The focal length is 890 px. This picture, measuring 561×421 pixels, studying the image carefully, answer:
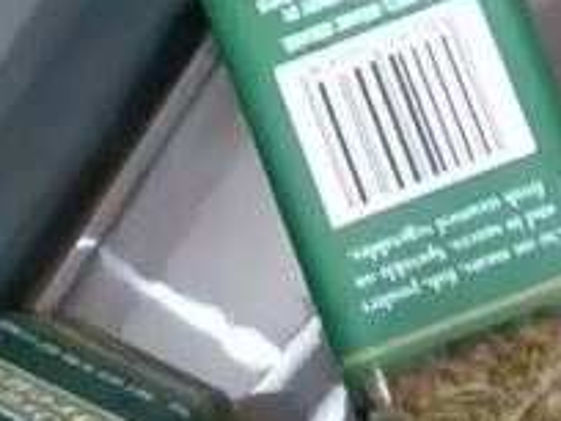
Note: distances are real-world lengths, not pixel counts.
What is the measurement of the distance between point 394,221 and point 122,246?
0.232ft

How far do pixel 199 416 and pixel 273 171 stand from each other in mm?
48

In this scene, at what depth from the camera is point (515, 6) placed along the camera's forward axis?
119 mm

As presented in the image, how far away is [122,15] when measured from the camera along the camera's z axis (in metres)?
0.153

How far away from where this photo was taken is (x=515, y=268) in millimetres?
113

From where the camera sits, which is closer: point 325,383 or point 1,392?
point 1,392

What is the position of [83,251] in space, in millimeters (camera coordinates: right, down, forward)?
(-36, 8, 170)

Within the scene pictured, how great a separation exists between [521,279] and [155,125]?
0.271 feet

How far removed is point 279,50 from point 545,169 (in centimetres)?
3.8

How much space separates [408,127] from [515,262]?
2.2 centimetres

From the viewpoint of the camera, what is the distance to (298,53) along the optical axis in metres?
0.120

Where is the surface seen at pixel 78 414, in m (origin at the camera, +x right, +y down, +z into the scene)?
(-0.028, 0.028, 0.122)

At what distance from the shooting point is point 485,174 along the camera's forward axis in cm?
11.4

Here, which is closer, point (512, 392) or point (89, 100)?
point (512, 392)

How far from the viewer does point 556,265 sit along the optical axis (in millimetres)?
113

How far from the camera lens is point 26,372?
0.430ft

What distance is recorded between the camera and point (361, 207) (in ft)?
0.379

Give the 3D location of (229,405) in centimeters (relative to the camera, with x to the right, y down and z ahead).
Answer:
(-0.9, 3.6, 16.3)

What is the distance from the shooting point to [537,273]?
11.3cm

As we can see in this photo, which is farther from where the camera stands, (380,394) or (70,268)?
(70,268)
